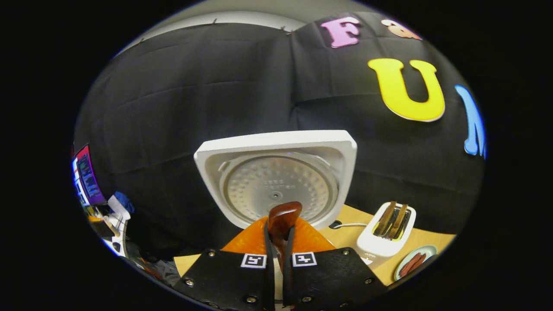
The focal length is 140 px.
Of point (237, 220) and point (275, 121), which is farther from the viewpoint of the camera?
point (275, 121)

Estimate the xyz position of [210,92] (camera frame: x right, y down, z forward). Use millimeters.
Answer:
(-370, -414, 628)

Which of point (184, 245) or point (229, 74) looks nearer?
point (229, 74)

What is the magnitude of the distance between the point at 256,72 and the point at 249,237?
912 millimetres

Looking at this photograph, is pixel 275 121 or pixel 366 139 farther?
pixel 275 121

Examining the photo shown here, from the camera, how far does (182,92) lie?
1.788ft

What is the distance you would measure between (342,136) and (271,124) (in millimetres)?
657

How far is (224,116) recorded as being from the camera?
2.345ft

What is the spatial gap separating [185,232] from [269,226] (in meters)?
1.16

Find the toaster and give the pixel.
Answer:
(382, 242)

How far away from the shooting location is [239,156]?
0.17 metres

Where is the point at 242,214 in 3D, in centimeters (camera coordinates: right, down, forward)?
(-6.3, 11.7, 23.0)

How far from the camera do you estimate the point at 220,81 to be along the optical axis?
0.63m

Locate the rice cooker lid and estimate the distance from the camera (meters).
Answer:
(277, 183), 0.188 meters

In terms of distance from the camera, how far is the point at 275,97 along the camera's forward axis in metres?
0.72

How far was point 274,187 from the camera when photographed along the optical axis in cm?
19.2

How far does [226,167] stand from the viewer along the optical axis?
18.1cm

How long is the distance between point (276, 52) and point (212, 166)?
3.050 feet

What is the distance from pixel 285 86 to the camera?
67.9 cm
